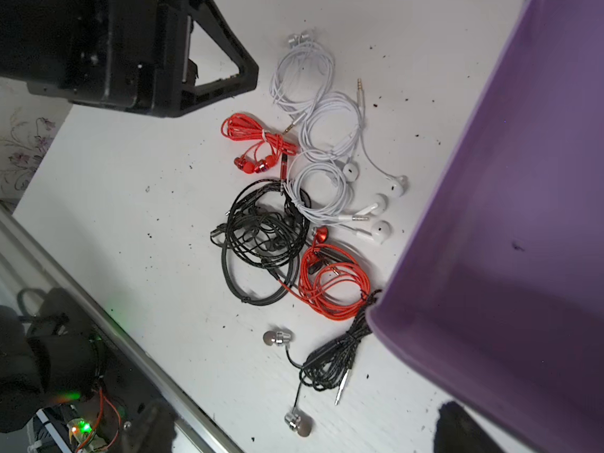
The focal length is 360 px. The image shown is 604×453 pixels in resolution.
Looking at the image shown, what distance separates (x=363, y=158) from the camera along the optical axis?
0.333 metres

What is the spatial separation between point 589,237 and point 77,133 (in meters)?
0.551

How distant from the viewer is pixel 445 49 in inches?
12.89

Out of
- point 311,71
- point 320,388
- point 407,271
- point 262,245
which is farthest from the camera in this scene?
point 311,71

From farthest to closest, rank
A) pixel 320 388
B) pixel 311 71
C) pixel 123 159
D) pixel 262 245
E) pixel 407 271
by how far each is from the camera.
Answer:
pixel 123 159 > pixel 311 71 > pixel 262 245 > pixel 320 388 > pixel 407 271

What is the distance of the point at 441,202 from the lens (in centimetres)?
12.6

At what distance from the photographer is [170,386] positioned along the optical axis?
35.3cm

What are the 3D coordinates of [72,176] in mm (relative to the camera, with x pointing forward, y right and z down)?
(465, -303, -62)

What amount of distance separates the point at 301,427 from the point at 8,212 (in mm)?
497

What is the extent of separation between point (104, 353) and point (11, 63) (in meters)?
0.308

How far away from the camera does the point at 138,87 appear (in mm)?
160

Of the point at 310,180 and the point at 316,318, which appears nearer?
the point at 316,318

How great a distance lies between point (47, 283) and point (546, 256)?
512 millimetres

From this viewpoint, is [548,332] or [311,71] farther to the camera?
[311,71]

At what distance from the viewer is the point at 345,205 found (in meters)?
0.331

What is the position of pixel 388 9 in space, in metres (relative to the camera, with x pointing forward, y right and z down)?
(0.356, 0.087, -0.204)

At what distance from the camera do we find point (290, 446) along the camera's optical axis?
0.304m

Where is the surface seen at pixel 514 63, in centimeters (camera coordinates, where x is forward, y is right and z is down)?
(12.0, 7.2, -5.1)

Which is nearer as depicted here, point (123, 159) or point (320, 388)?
point (320, 388)

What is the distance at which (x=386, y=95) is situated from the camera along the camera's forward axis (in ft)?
1.110

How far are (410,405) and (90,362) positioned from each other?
1.015 feet

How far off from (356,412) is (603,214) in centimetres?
22.3

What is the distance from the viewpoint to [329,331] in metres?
0.312
